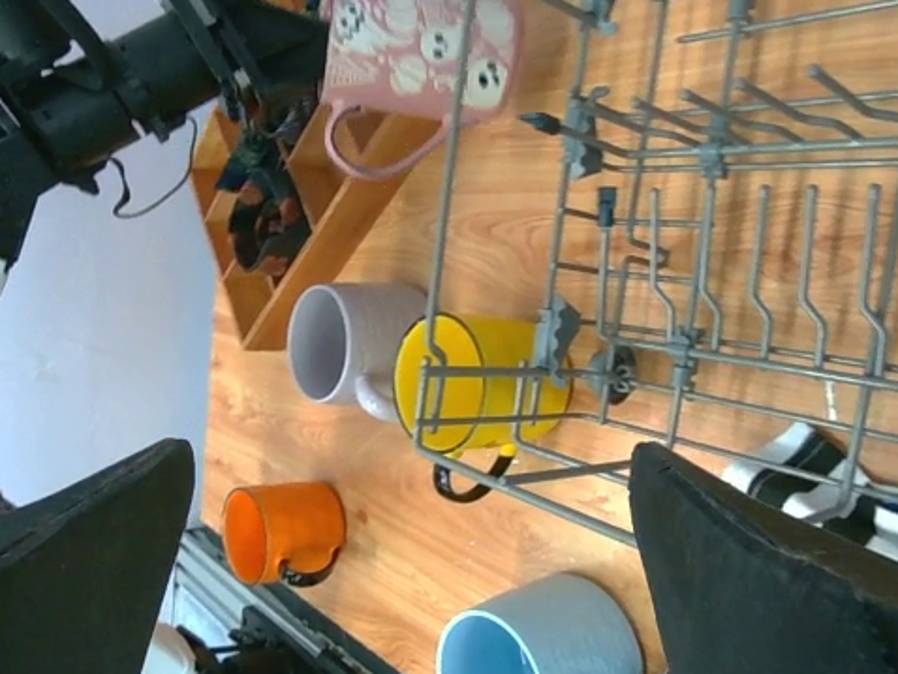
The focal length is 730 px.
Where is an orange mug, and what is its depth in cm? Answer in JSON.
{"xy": [284, 528], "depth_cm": 63.4}
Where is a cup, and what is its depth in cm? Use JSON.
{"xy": [540, 667], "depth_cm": 39.5}
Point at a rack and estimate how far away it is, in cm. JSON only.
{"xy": [793, 237], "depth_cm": 37.5}
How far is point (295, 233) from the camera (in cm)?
64.8
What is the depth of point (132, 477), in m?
0.123
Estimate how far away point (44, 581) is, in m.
0.095
